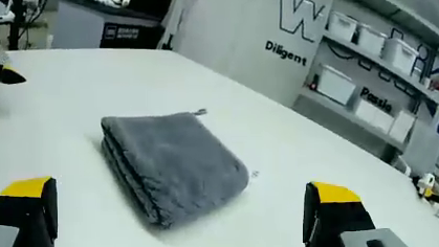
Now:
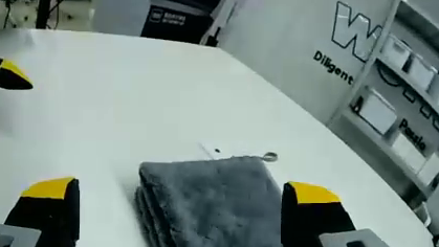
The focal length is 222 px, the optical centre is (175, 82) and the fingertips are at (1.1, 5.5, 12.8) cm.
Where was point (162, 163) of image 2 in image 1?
[117, 117]
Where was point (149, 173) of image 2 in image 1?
[107, 122]
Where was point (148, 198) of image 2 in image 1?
[108, 138]
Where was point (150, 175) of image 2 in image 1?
[108, 123]
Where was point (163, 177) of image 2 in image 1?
[117, 122]
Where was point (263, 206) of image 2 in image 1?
[196, 140]
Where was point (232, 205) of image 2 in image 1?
[169, 138]
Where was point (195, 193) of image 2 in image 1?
[140, 130]
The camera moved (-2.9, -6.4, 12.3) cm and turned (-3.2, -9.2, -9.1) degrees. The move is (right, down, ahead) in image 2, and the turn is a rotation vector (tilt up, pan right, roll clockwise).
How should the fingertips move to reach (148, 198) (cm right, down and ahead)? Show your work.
Match in image 1: (108, 138)
Lens distortion: too large to triangulate
Depth by eye ≈ 19.9 cm
Right of the camera ≈ -2.7 cm
Down from the camera ≈ 11.5 cm
Offset = (right, down, depth) - fingertips = (-2.7, 11.5, 19.9) - (1.1, 5.5, 12.8) = (-3.8, 6.0, 7.1) cm
Would closing now pinch that exact spot? no
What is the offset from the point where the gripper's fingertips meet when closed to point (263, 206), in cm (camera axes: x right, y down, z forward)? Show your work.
Match in image 1: (196, 140)
Lens distortion: too large to triangulate
Depth by eye ≈ 21.4 cm
Right of the camera ≈ 10.2 cm
Down from the camera ≈ 14.4 cm
Offset = (right, down, depth) - fingertips = (10.2, 14.4, 21.4) - (1.1, 5.5, 12.8) = (9.1, 8.9, 8.6) cm
Would closing now pinch that exact spot? no
